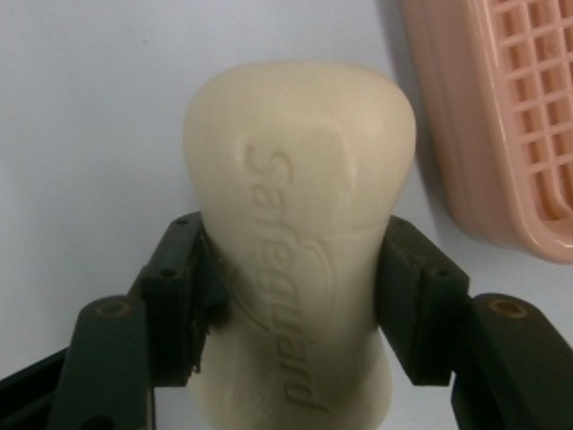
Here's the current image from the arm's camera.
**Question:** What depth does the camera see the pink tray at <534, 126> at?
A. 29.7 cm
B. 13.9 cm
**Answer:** B

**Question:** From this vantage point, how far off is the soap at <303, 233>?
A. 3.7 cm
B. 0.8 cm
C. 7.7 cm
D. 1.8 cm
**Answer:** C

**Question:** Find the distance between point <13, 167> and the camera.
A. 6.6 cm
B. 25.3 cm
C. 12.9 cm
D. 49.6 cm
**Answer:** C

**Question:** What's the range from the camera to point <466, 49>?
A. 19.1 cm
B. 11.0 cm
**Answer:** B

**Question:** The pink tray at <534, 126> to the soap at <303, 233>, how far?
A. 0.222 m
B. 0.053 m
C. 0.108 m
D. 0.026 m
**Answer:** C

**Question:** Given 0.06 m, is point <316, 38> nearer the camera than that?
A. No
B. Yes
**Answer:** A

